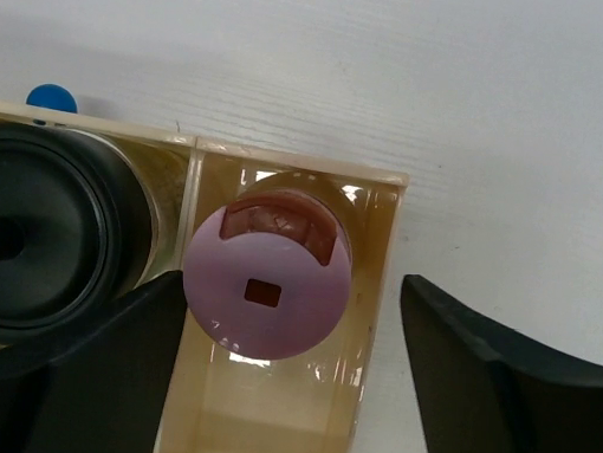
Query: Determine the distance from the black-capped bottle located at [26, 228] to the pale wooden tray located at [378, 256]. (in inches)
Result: around 4.4 inches
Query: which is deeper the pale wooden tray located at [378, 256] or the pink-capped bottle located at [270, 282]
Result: the pale wooden tray
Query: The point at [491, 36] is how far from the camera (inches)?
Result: around 8.8 inches
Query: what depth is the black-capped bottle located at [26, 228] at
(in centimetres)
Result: around 12.1 centimetres
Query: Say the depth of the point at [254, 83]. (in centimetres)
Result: around 22.9 centimetres
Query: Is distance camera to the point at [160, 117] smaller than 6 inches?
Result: no
